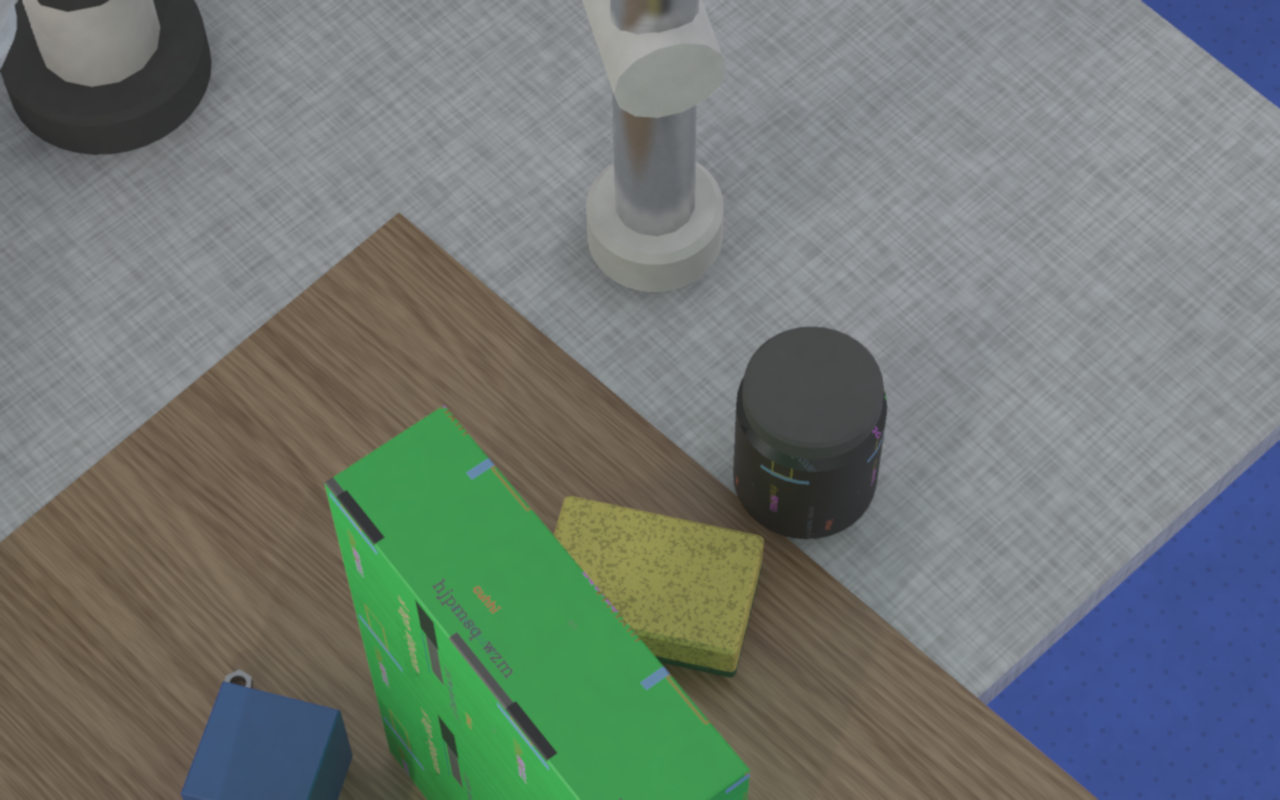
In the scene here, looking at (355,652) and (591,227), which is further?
(591,227)

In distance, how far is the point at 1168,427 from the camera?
136.0 cm

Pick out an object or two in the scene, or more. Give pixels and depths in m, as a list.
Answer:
- jar (809, 432): 1.248 m

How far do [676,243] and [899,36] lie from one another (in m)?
0.208

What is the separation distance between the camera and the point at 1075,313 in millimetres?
1395

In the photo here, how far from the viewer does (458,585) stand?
1.010 metres

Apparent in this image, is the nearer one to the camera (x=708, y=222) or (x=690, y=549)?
(x=690, y=549)

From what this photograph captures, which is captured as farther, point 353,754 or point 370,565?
point 353,754

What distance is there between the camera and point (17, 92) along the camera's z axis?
4.698ft

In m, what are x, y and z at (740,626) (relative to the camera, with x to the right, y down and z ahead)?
(0.049, 0.109, 1.273)

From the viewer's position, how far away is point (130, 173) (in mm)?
1445

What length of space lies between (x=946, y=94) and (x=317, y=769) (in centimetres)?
53.2

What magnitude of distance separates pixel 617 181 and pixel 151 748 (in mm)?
369

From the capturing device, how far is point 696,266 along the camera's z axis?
1391 millimetres

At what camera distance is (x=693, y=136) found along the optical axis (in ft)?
4.352

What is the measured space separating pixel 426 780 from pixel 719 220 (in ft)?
1.131

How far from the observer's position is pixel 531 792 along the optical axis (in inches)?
40.64

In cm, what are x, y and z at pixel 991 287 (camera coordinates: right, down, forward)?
(18.7, -6.0, 140.3)
